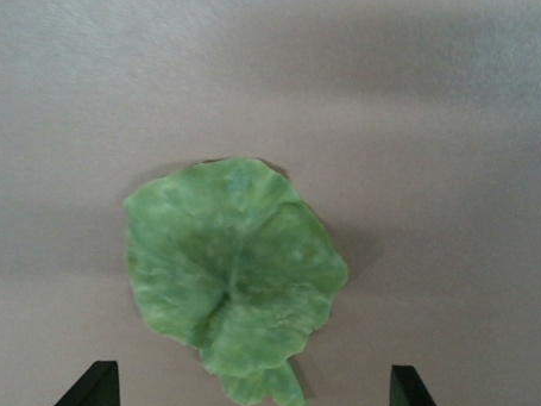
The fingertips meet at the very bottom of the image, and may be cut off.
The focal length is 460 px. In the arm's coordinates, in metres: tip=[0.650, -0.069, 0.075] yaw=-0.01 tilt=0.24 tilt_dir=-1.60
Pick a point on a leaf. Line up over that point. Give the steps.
Leaf: pixel (237, 270)
Where the gripper would land: (263, 293)
Error right in the image ≈ -0.012 m
Error up in the image ≈ 0.013 m
Image right, in the arm's axes = (cos(yaw), sin(yaw)) = (cos(-0.01), sin(-0.01)) = (1.000, -0.010)
Image up, in the arm's axes = (-sin(yaw), cos(yaw)) = (0.010, 1.000)
Move = error right * image right + error up * image up = -0.012 * (1.000, -0.010) + 0.013 * (0.010, 1.000) = (-0.012, 0.013) m
Goal = tip + move = (0.650, -0.069) + (-0.012, 0.013) = (0.638, -0.056) m
Length of the move = sqrt((-0.012)^2 + 0.013^2) = 0.018 m
Lined up already (within 0.02 m)? 0.018 < 0.02, so yes
